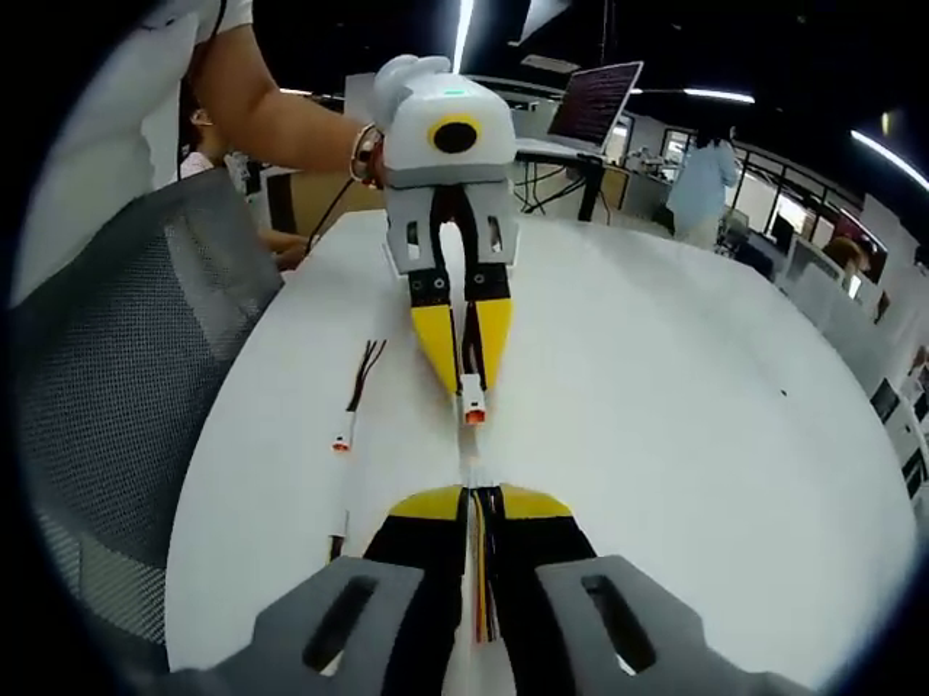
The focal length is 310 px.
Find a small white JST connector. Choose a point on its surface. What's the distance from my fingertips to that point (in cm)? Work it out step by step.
Where the fingertips would meet: at (500, 476), depth ≈ 12.8 cm
Small white JST connector: at (472, 395), depth ≈ 15.8 cm
Ahead = object depth - fingertip depth = 15.8 - 12.8 = 3.0 cm
Right of the fingertips ≈ -1.2 cm
Down from the fingertips ≈ -3.3 cm
Distance = √(ahead² + right² + down²) = √(3.0² + (-1.2)² + (-3.3)²) = 4.6 cm
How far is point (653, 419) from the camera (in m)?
0.200
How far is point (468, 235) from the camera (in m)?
0.183
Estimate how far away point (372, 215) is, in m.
0.499
